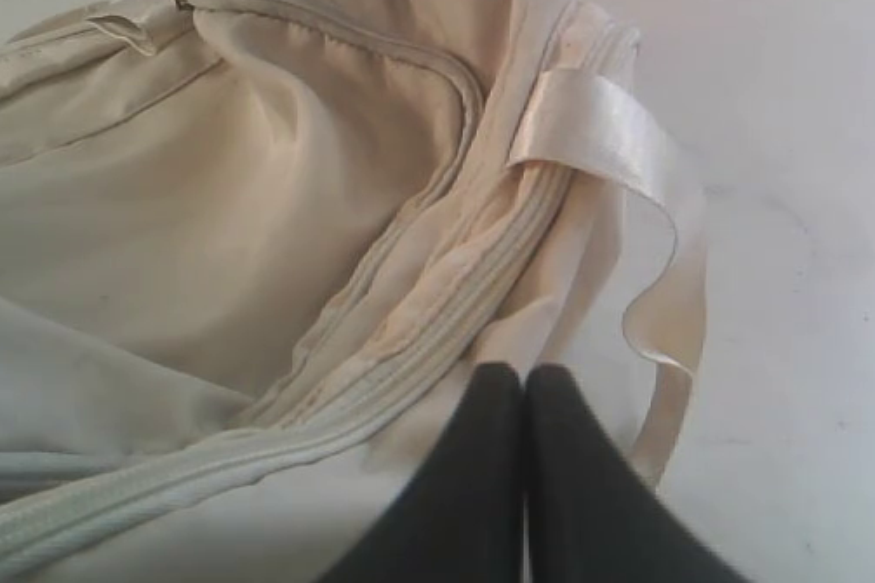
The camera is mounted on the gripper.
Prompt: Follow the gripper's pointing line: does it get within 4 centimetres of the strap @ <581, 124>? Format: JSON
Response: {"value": true}

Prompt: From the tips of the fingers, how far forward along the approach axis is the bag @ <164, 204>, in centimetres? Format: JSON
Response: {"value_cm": 25.1}

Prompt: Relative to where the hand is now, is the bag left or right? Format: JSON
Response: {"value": "left"}

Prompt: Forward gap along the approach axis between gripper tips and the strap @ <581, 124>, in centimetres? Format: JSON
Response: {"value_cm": 13.9}

